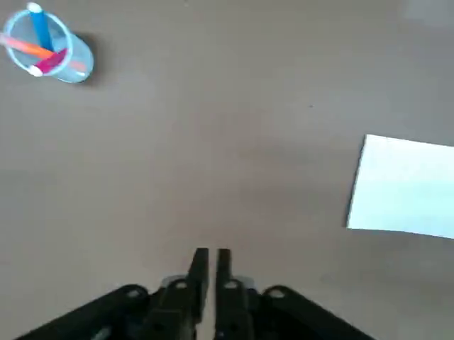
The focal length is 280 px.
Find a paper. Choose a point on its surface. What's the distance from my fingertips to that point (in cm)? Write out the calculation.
Where the fingertips would meet: at (213, 263), depth ≈ 15.6 cm
Paper: at (404, 187), depth ≈ 61.7 cm
Ahead = object depth - fingertip depth = 61.7 - 15.6 = 46.1 cm
Right of the fingertips ≈ 40.7 cm
Down from the fingertips ≈ -2.0 cm
Straight-line distance = √(ahead² + right² + down²) = √(46.1² + 40.7² + (-2.0)²) = 61.5 cm
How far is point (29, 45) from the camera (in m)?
0.42
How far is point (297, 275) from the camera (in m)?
0.64
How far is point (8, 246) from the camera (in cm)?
55.4
